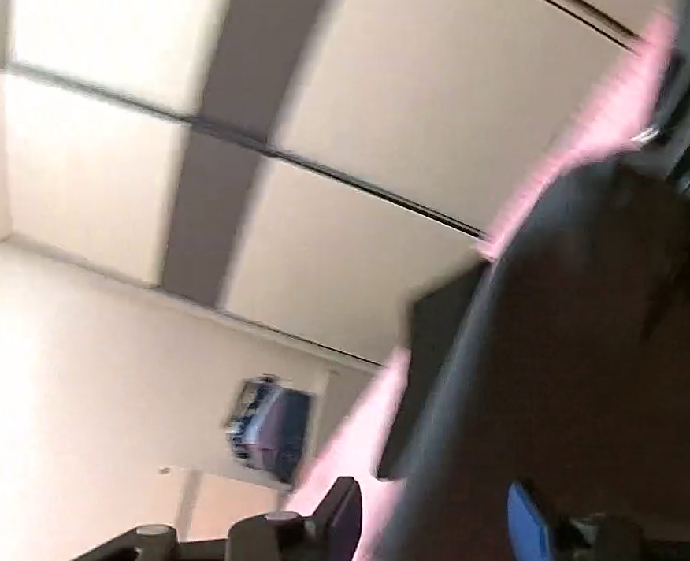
Q1. Which sits closer to the camera, the spot at (231, 4) or the spot at (290, 143), in this frame? Format: JSON
A1. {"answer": "spot at (231, 4)"}

Q2. Which sits closer to the camera, the spot at (83, 72) or the spot at (350, 383), in this frame? Format: JSON
A2. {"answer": "spot at (83, 72)"}

Q3. Depth of the spot at (194, 420) from the viewer? Answer in cm. No need to be exact. Format: JSON
A3. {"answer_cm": 204}

Q4. Tell me the distance between the camera and the spot at (52, 171). Answer in cm. No need to be exact. Format: JSON
A4. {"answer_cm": 196}

Q5. What's the z-distance of the spot at (290, 380) from the camera? Answer in cm. No need to be exact. Format: JSON
A5. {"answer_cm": 225}

Q6. If you stretched a string from the spot at (194, 420) straight to the spot at (231, 4), how long would it be? Answer in cm. No need to be exact. Format: JSON
A6. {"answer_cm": 140}

Q7. Estimate the distance that separates the spot at (52, 171) and the spot at (290, 143). Answer in cm. No need to be exact. Format: JSON
A7. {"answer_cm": 95}

Q8. Say how far the spot at (350, 383) is from the spot at (83, 72). Answer in cm. No need to be exact. Format: JSON
A8. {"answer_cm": 144}

